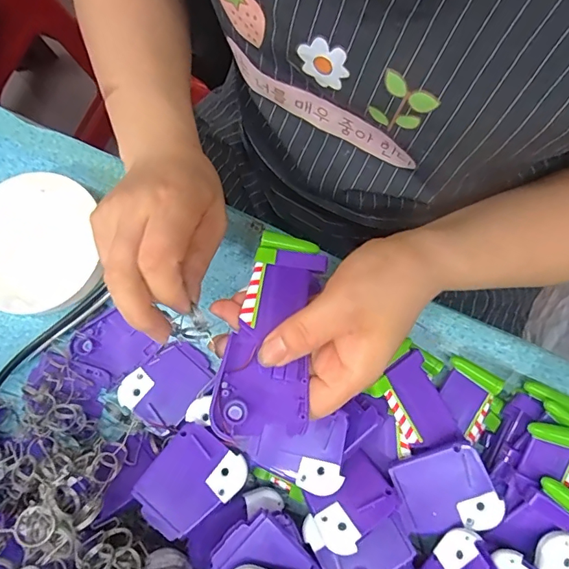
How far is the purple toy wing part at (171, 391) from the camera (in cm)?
33.0
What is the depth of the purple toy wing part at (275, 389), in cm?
26.3
